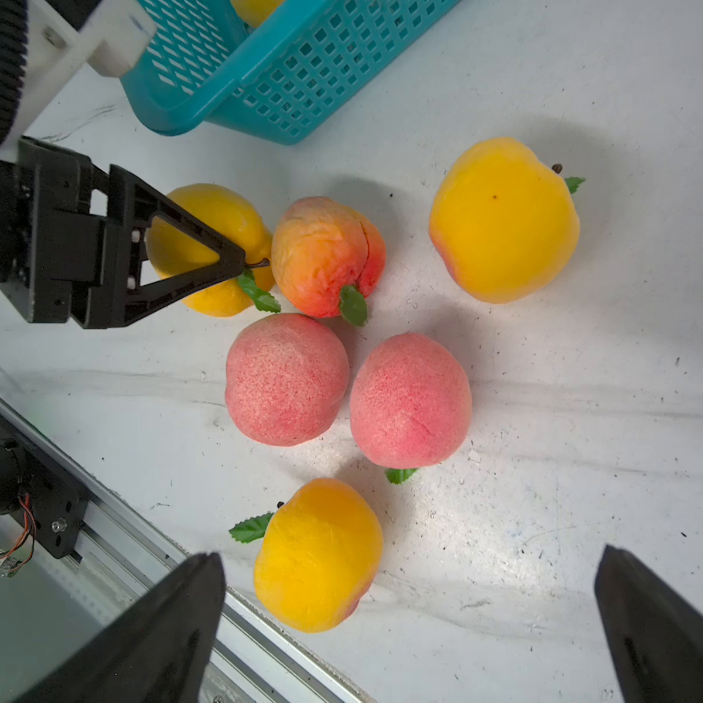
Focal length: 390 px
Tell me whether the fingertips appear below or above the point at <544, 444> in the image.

Below

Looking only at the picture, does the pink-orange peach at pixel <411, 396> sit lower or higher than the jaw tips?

Higher

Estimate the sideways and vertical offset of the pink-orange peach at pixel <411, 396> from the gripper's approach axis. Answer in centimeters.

Right: 0.1 centimeters, down: 2.2 centimeters

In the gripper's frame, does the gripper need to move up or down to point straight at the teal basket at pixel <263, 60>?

Up

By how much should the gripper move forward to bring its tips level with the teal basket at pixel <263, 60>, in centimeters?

16.8 centimeters

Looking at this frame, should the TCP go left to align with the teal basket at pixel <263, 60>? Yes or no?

Yes

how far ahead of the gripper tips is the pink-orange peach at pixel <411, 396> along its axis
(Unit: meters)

0.109 meters

